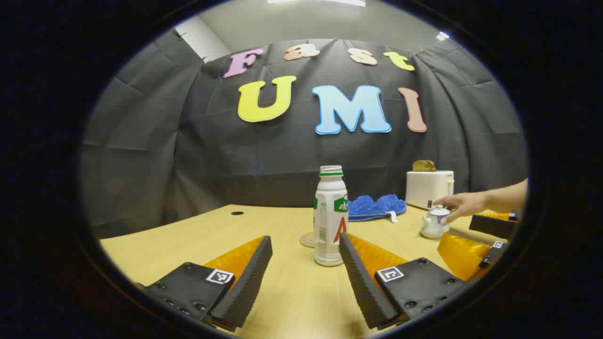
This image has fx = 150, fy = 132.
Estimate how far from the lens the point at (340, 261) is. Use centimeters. Somewhere near 22.5 cm.
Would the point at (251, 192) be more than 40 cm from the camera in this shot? yep
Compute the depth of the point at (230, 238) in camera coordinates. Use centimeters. That's 35.9 cm.
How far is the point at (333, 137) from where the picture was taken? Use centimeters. Roughly 66.3 cm from the viewpoint.
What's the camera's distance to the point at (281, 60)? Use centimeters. About 69.5 cm.
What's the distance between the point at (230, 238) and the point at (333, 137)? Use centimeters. Estimated: 61.2 cm.
